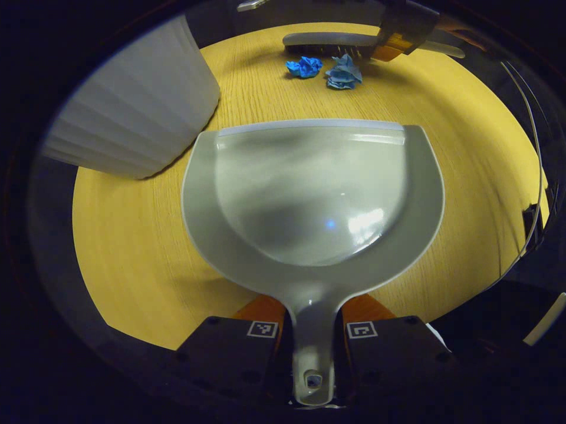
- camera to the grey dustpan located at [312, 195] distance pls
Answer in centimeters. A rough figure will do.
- 13cm.
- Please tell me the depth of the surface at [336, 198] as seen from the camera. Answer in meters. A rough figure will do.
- 0.13m.
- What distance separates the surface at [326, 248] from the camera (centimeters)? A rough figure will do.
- 12cm.
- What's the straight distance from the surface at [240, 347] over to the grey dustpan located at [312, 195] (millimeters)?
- 112mm.
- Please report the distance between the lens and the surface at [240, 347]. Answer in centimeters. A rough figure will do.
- 6cm.
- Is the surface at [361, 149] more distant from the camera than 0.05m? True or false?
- True.
